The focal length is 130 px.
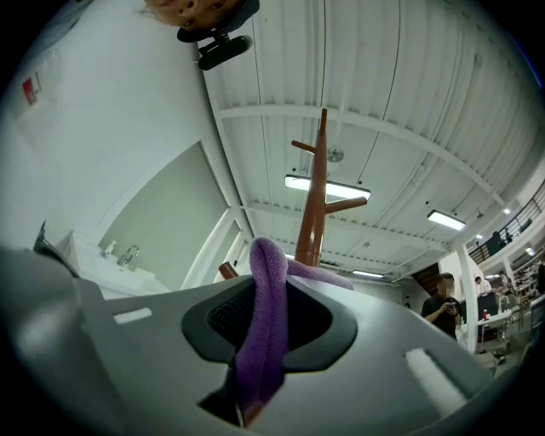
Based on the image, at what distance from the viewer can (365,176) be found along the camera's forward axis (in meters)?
1.56

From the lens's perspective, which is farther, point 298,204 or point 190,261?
point 298,204

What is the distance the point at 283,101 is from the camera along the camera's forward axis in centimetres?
120.6

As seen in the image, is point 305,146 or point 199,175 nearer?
point 305,146

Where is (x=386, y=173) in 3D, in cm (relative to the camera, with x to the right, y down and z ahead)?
(156.4, -54.3, 139.5)

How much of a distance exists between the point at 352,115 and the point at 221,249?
10.380 feet

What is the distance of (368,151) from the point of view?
4.242 ft

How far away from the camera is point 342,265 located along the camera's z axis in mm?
3803

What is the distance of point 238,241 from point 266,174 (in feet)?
6.53

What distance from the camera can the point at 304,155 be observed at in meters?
1.68

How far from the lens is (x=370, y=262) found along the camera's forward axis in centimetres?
327.8

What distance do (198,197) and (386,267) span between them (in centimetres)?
529.1

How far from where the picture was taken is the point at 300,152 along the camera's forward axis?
5.489ft

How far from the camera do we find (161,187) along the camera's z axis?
120.6 centimetres

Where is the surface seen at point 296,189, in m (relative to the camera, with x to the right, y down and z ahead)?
(0.413, -0.406, 2.215)

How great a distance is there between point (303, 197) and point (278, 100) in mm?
1579

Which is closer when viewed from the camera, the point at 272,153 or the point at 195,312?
the point at 195,312

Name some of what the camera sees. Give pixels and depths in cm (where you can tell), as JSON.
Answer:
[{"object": "cloth", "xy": [264, 324]}, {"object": "pole", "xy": [315, 204], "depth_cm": 18.7}]
